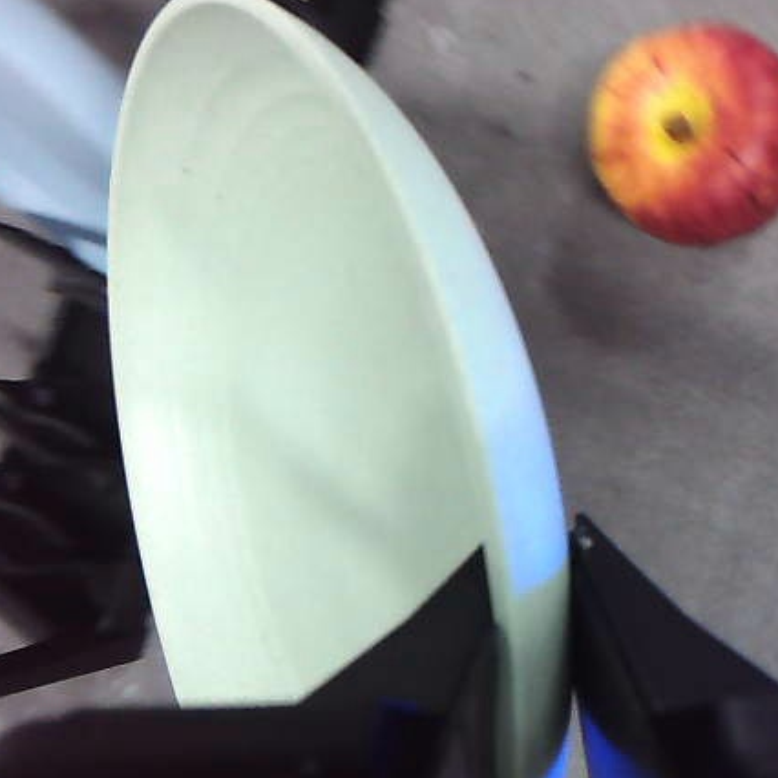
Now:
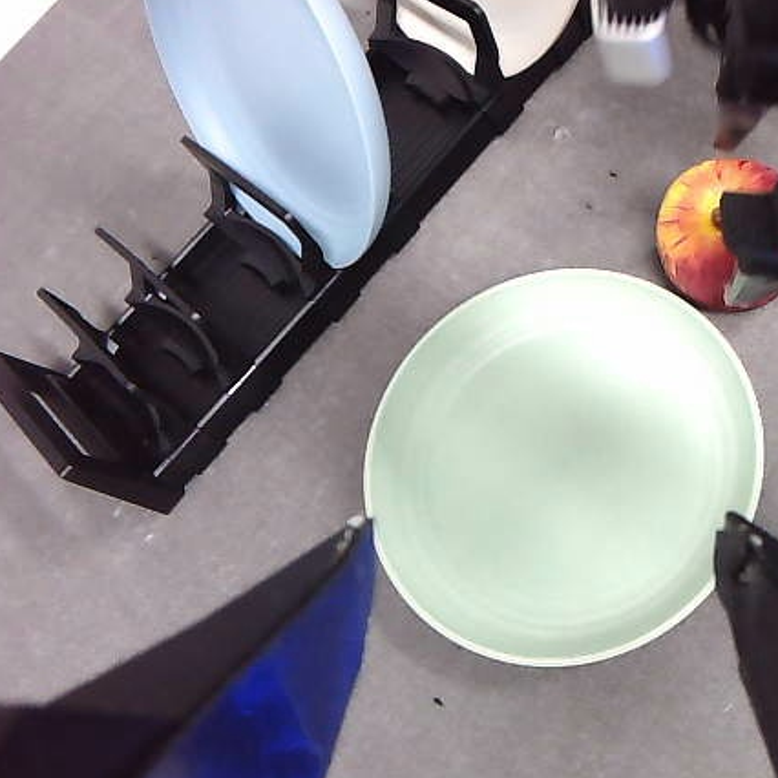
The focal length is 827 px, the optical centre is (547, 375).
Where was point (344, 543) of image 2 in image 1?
on the gripper
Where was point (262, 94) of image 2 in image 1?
[38, 124]
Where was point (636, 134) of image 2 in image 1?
[538, 7]
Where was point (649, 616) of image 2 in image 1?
hidden
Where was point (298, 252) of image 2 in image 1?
hidden
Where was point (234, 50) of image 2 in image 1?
out of view
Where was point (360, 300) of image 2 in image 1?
hidden
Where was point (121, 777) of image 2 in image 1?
on the gripper
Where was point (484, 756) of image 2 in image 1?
out of view
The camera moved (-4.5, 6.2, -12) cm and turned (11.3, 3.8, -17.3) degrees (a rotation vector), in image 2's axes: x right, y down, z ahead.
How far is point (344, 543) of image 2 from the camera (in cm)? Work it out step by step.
Match in image 1: it moves with the camera, so can't triangulate
Depth by eye ≈ 11.9 cm
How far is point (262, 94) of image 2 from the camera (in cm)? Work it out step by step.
Match in image 1: (38, 124)
Lens distortion: small
Corrected for the turn = (38, 124) rotated by (-11.3, -3.8, 17.3) degrees = (65, 142)
Disparity in x = 65 - 262 = -197 px
Pixels from centre = 65 - 547 = -482 px
Depth = (focal length · move right - pixels from centre · move ahead) / disparity = (827 · (-4.5) - (-482) · (-12)) / (-197) = (-3721.5 - 5784) / (-197) = -9505.5 / (-197) = 48.3 cm
